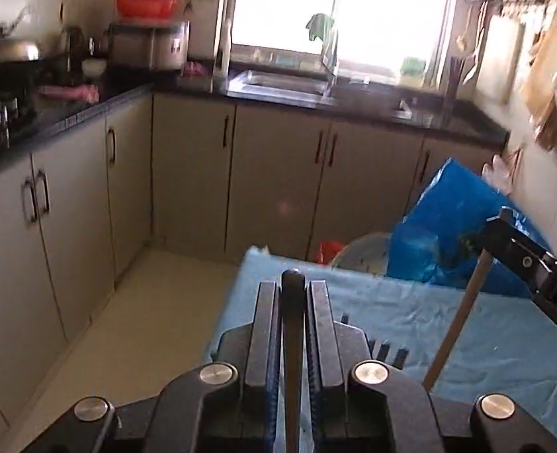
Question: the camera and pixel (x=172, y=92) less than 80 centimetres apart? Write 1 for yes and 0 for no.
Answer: 0

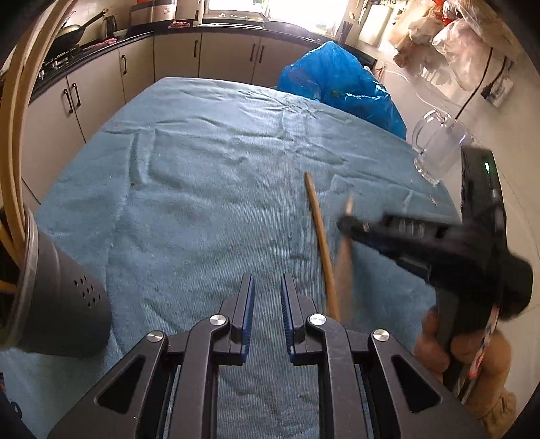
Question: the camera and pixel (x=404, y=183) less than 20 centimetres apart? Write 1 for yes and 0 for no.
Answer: 0

